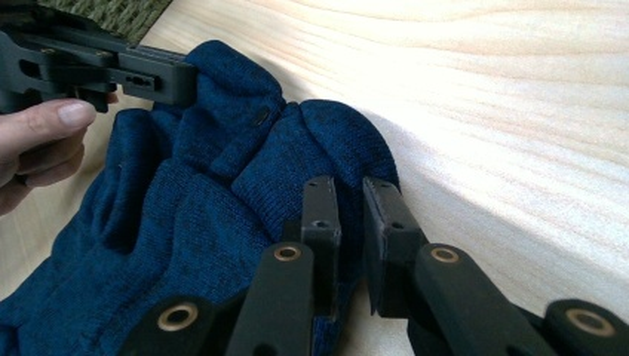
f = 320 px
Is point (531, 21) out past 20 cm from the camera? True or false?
false
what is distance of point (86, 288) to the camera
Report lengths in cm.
16.3 cm
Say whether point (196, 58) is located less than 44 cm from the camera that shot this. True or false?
true
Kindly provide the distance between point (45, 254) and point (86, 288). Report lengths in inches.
4.8 in
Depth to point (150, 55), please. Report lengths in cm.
17.7 cm
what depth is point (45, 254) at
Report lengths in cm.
24.5 cm
